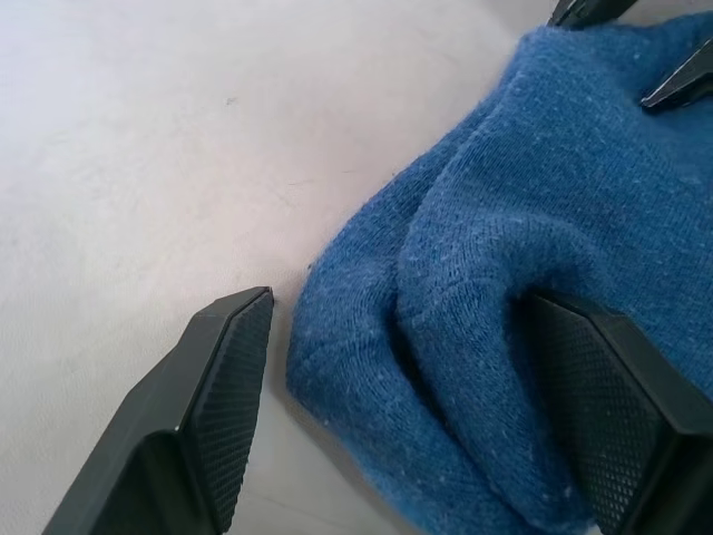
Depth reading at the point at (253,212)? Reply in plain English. Looks like 4.4 inches.
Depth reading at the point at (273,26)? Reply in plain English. Looks like 5.4 inches.
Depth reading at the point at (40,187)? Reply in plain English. Looks like 4.2 inches.
